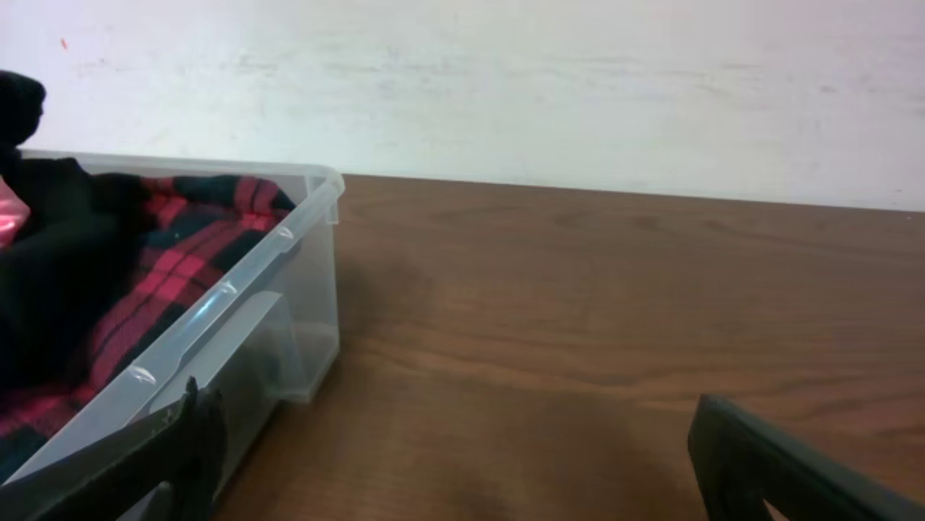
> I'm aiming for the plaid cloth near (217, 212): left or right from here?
Left
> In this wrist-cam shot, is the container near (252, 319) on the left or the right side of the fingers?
Left
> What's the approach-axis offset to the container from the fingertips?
12.8 centimetres
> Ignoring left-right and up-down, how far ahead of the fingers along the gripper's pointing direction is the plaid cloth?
21.5 centimetres
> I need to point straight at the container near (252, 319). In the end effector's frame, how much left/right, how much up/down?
Left by 10.4 centimetres, down by 5.4 centimetres
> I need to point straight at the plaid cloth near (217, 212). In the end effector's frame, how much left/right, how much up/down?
Left by 15.8 centimetres, down by 2.7 centimetres
